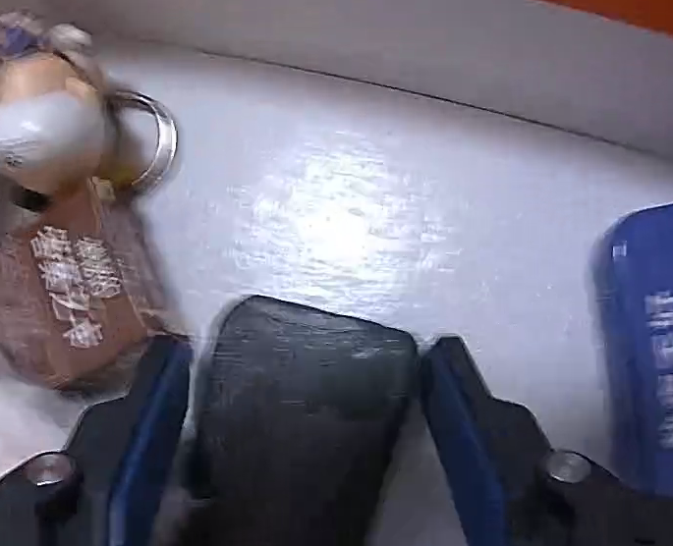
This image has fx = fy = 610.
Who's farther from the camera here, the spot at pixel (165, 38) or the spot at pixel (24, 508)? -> That's the spot at pixel (165, 38).
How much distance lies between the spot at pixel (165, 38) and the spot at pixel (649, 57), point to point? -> Close to 0.114 m.
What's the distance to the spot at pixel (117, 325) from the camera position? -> Its depth is about 0.122 m.
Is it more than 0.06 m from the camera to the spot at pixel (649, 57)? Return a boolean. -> True
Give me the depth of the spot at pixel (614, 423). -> About 0.115 m from the camera.
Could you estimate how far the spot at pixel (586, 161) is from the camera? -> Roughly 0.129 m.
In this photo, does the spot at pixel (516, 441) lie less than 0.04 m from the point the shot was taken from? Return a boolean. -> False
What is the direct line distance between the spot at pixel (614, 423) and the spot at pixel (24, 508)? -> Approximately 0.109 m.
